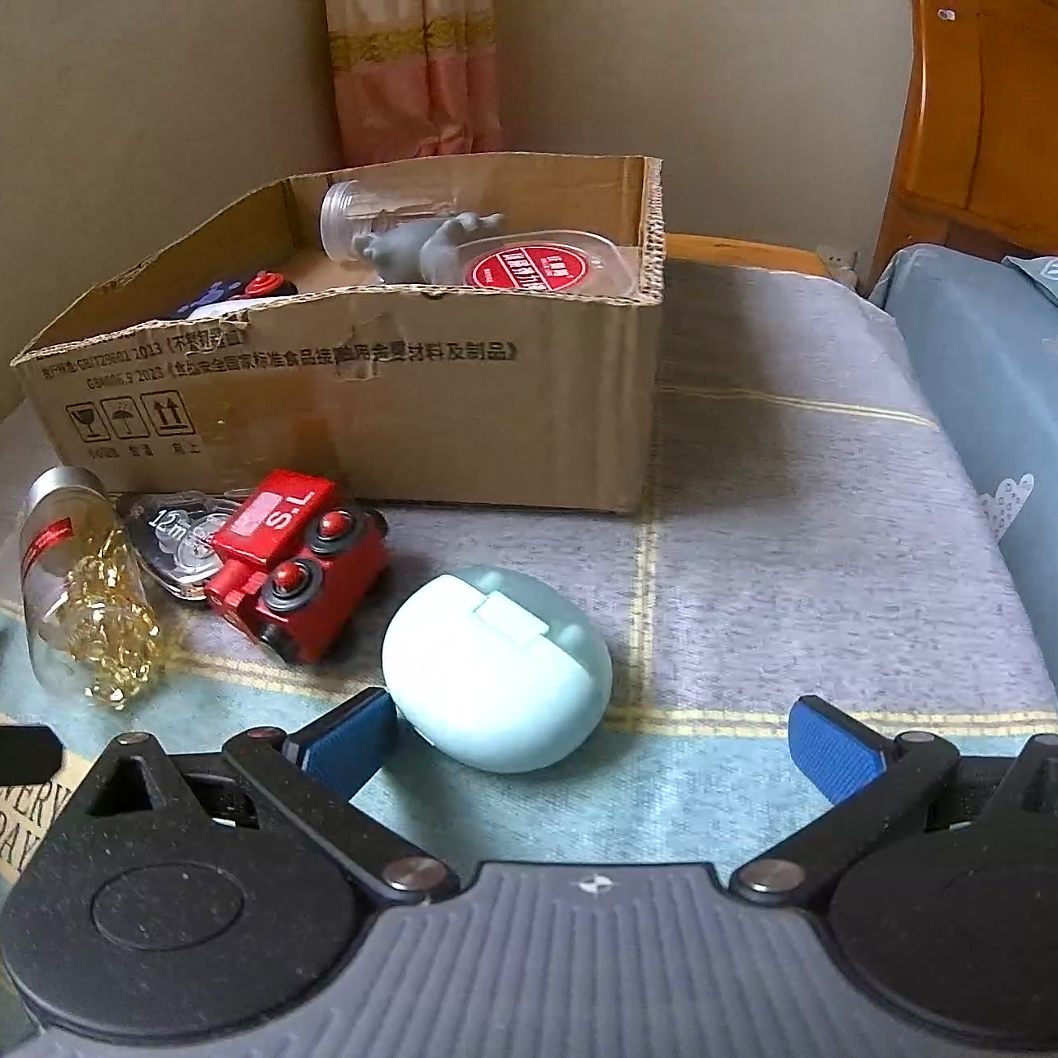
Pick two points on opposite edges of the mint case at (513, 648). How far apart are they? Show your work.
Real size ≈ 4.4 cm
Edges: (432, 745), (560, 594)
Size in the image = sqrt((560 - 432)^2 + (745 - 594)^2) = 198 px
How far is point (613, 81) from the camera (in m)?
0.824
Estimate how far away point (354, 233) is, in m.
0.302
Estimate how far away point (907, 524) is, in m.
0.201
